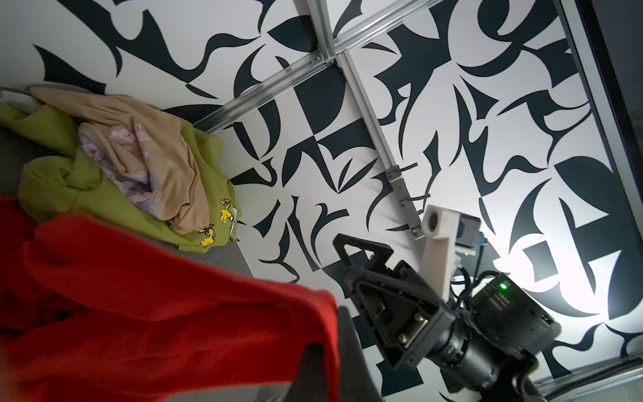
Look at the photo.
- depth of point (508, 260) (centimeters): 60.5
- 3D dist point (508, 260) to point (476, 358) (centimeters): 50.5
- point-to-point distance point (457, 27)–point (62, 101) (centimeters): 76.3
- farther from lens, point (370, 216) or point (62, 101): point (370, 216)
- range to point (457, 78) (centimeters): 56.4
